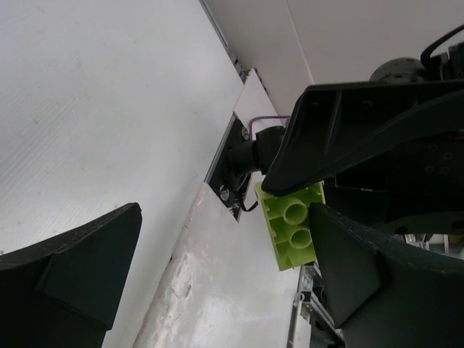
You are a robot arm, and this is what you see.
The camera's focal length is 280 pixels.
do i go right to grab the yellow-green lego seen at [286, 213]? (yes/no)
Yes
